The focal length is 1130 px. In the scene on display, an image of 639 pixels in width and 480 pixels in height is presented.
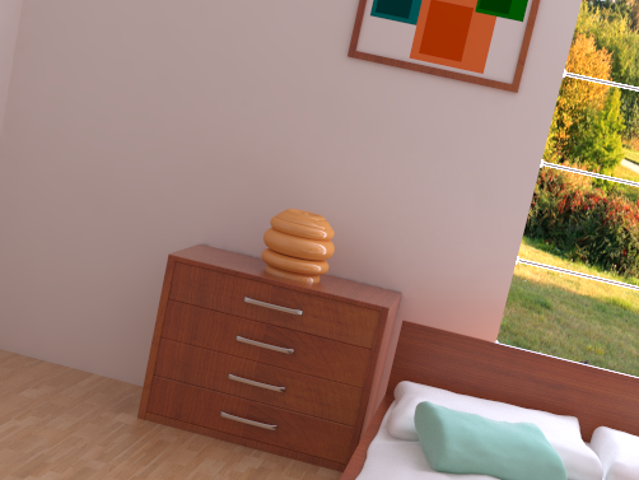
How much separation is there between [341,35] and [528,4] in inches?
27.2

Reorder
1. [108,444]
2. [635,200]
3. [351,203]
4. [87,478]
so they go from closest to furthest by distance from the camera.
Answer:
[87,478], [108,444], [351,203], [635,200]

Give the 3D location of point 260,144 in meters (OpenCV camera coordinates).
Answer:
(-0.23, -0.36, 4.36)

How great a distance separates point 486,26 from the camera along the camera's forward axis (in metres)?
4.17

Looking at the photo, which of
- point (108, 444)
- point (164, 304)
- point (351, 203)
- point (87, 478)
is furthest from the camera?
point (351, 203)

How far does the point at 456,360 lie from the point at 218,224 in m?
1.08

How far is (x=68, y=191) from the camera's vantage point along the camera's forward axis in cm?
451

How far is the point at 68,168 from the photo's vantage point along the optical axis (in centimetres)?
450

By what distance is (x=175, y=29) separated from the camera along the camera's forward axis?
4.38m

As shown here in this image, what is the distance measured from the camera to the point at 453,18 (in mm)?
4192

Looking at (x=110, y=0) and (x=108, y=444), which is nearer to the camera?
(x=108, y=444)

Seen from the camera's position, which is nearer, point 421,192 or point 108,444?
point 108,444

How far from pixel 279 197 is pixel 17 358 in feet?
4.12

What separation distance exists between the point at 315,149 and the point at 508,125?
73 centimetres

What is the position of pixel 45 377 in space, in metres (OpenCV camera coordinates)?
(-1.07, 0.53, 4.36)

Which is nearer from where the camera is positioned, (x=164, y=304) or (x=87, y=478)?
(x=87, y=478)

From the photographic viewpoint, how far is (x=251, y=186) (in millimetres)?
4382

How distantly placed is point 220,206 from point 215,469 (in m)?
1.11

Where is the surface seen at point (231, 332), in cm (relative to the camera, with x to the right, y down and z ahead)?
(-32, 33, 402)

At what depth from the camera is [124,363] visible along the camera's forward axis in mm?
4534

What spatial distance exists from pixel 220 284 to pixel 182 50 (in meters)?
0.97

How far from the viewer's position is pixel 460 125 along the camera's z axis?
422 cm

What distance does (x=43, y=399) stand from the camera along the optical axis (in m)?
4.10
